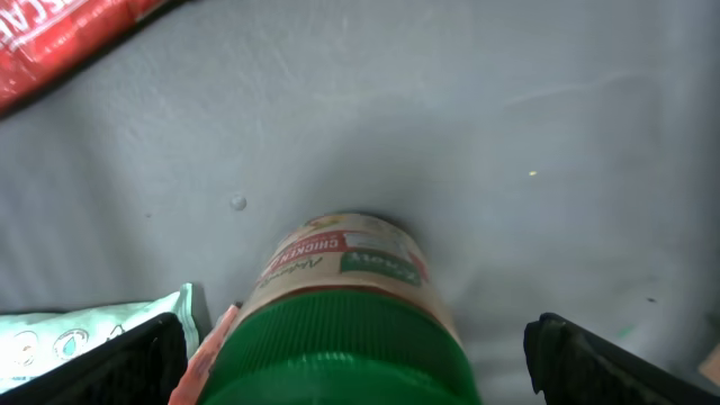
how far do the fingers have to go forward to get to the pale green packet
Use millimeters. Number only. 29
How much left-right adjustment before the fingers are lined up with the pale green packet, in millimeters? left 118
